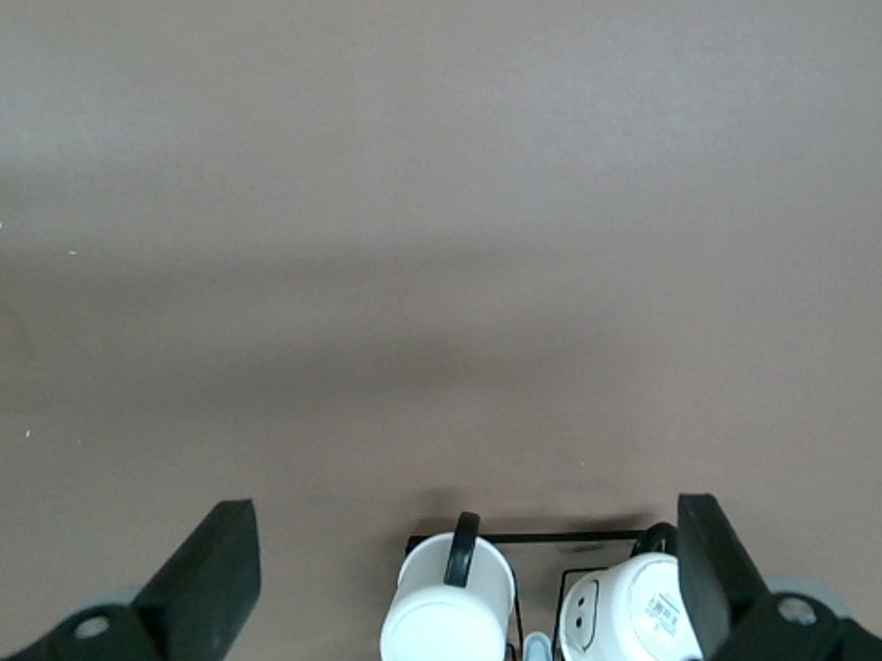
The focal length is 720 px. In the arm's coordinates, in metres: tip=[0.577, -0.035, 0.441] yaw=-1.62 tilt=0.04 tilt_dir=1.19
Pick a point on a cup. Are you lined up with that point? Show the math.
Cup: at (444, 634)
Spot straight below the gripper: (519, 266)
Offset right in the picture ≈ -0.049 m
Offset up in the picture ≈ -0.233 m
Picture right, in the arm's axes = (cos(yaw), sin(yaw)) = (cos(-1.62), sin(-1.62)) = (-0.049, -0.999)
Picture up, in the arm's axes = (-sin(yaw), cos(yaw)) = (0.999, -0.049)
Move = offset right · picture right + offset up · picture up = -0.049 · (-0.049, -0.999) + (-0.233) · (0.999, -0.049) = (-0.230, 0.060) m
Goal = tip + move = (0.577, -0.035) + (-0.230, 0.060) = (0.347, 0.025) m
Distance to move = √((-0.230)² + 0.060²) = 0.238 m
Lined up (within 0.02 m)? 0.238 ≥ 0.02, so no
